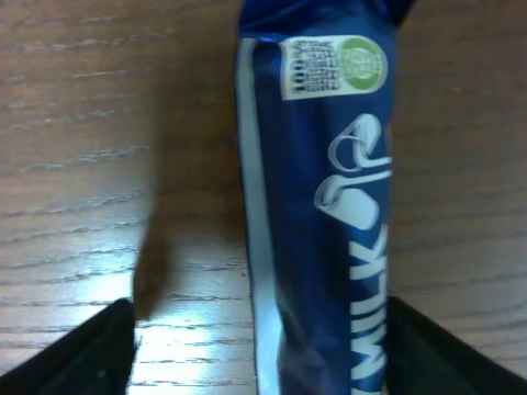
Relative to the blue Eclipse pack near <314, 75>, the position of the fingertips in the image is lower.
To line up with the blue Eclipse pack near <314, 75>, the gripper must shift right.
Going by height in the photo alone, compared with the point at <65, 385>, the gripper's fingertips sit higher.
